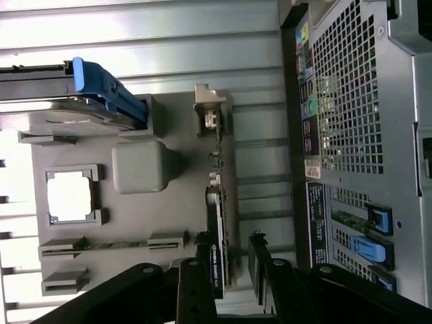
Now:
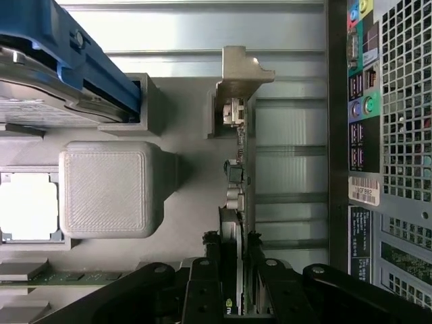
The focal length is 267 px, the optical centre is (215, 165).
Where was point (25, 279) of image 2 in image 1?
[71, 247]
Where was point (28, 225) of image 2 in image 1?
[69, 209]
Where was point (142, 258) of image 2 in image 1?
[154, 230]
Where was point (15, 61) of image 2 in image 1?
[87, 103]
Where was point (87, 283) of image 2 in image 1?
[116, 248]
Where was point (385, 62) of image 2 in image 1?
[316, 77]
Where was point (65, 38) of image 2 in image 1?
[109, 87]
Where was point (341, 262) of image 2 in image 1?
[303, 225]
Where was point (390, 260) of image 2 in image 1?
[338, 220]
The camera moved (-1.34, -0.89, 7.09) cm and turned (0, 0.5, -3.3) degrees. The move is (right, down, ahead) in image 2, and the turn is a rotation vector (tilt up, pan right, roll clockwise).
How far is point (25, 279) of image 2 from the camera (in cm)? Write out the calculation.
Match in image 1: (71, 247)
Lens distortion: small
With the camera's turn undone = (71, 247) rotated by (0, -0.5, 3.3) degrees = (63, 239)
Shift in y = 239 - 279 = -40 px
Pixels from centre = 239 - 165 = 74 px
Depth = (focal length * move down - pixels from centre * move ahead) / shift = (267 * (-0.89) - 74 * 7.09) / (-40) = (-237.63 - 524.66) / (-40) = -762.29 / (-40) = 19.1 cm
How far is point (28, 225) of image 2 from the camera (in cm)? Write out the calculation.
Match in image 1: (69, 209)
Lens distortion: small
With the camera's turn undone = (69, 209) rotated by (0, -0.5, 3.3) degrees = (64, 201)
Shift in x = 64 - 28 = 36 px
Pixels from centre = 64 - 215 = -151 px
Depth = (focal length * move right - pixels from centre * move ahead) / shift = (267 * (-1.34) - (-151) * 7.09) / 36 = (-357.78 - (-1070.59)) / 36 = 712.81 / 36 = 19.8 cm
